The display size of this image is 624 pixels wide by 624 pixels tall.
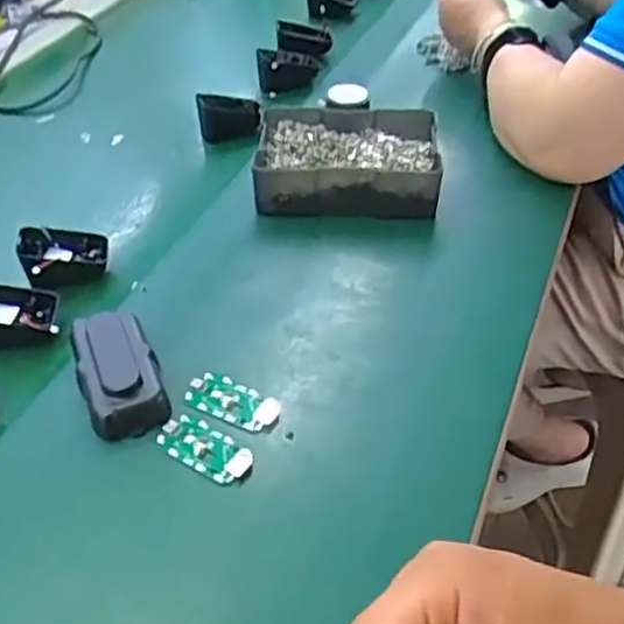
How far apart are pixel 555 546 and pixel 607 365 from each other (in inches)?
16.10

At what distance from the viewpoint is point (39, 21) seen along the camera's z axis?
3.591ft

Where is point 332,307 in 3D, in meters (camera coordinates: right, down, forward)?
(0.016, -0.003, 0.576)

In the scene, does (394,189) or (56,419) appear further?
(394,189)

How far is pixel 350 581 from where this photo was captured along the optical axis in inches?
15.72

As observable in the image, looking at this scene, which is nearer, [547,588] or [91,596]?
[547,588]

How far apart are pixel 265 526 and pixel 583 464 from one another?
0.775m

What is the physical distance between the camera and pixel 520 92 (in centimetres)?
67.5

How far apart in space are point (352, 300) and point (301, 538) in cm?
21.5

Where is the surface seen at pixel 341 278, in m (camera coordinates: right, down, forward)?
(0.023, -0.026, 0.599)

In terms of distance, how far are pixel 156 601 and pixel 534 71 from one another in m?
0.548

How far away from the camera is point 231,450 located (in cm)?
45.6

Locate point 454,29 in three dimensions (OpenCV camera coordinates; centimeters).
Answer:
(15.6, -30.8, 85.6)

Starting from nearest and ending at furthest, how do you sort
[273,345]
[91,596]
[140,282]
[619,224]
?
[91,596]
[273,345]
[140,282]
[619,224]

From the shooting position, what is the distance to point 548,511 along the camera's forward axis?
3.651 feet

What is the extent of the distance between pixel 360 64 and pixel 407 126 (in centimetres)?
30.9

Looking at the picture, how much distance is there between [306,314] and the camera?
568 mm

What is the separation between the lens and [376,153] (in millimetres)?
696

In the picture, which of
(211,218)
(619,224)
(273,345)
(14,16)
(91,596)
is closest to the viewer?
(91,596)

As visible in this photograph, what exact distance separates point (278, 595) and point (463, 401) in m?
0.179

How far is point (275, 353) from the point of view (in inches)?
20.89

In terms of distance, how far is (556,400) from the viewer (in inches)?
51.56

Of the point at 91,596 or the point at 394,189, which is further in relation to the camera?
the point at 394,189
